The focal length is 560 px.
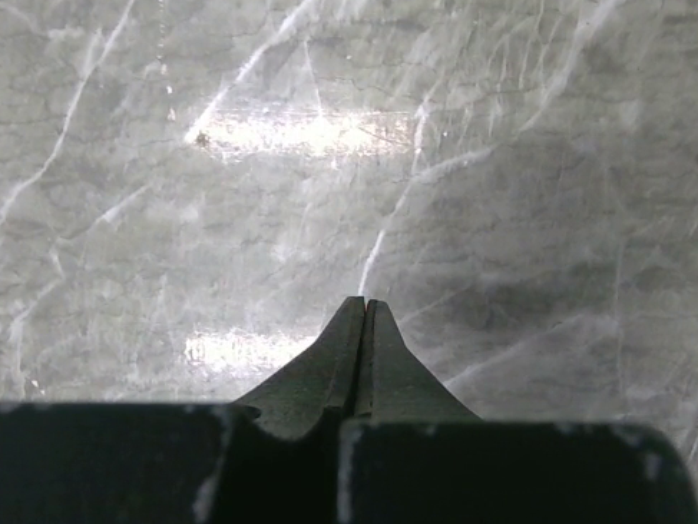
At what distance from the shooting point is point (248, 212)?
208 millimetres

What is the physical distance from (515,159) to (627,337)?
76 millimetres

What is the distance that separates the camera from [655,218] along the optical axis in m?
0.187

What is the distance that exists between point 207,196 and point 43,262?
0.071 m

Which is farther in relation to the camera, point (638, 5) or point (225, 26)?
point (225, 26)

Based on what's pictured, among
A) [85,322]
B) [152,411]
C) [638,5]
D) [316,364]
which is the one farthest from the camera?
[85,322]

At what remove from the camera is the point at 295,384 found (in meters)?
0.089

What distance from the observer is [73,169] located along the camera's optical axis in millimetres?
215

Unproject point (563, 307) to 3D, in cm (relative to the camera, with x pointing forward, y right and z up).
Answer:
(19.7, 7.7, -1.6)

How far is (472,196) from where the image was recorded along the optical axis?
0.196m

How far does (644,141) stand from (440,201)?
73 mm

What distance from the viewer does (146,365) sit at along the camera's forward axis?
224 mm

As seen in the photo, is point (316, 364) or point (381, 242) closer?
point (316, 364)

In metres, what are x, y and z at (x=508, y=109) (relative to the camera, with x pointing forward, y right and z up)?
(0.189, 0.055, 0.053)

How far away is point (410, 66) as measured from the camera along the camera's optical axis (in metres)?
0.191

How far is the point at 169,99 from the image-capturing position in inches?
8.10

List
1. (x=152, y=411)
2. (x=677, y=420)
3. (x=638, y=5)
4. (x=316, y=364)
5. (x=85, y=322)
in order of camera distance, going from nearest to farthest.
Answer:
(x=152, y=411), (x=316, y=364), (x=638, y=5), (x=677, y=420), (x=85, y=322)

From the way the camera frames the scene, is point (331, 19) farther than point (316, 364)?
Yes

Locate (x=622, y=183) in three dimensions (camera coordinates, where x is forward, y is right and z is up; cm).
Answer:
(18.7, 9.5, 2.7)

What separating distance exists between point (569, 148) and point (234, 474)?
17.9cm

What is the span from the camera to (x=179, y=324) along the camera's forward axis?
219mm

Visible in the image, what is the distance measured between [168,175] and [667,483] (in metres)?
0.204

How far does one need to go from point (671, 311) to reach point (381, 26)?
14.3 cm
